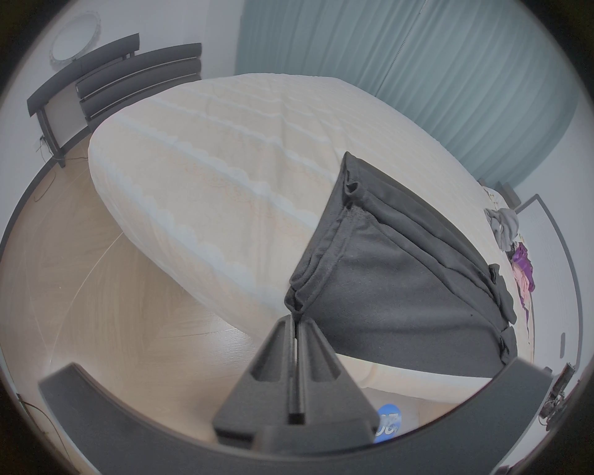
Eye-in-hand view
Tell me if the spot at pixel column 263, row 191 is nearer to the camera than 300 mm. Yes.
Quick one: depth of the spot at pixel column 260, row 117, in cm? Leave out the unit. 22.1
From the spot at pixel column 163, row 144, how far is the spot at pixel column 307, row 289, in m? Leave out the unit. 0.234
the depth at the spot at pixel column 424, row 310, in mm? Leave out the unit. 132
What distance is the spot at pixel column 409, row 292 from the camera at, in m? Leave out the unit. 0.138
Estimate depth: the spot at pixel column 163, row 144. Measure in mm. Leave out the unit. 145
